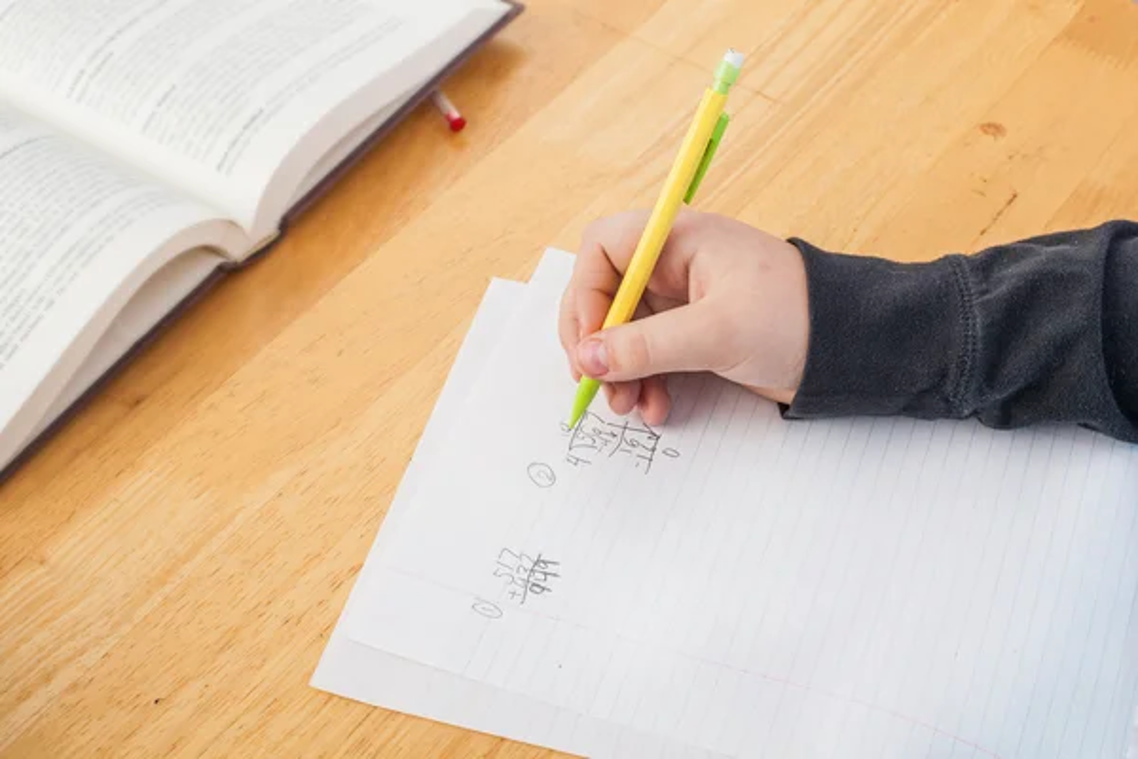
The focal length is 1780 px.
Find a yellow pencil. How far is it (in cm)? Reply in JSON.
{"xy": [668, 209], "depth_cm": 59.4}
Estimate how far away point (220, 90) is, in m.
0.700
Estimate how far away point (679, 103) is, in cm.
72.2
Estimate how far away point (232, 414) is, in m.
0.638
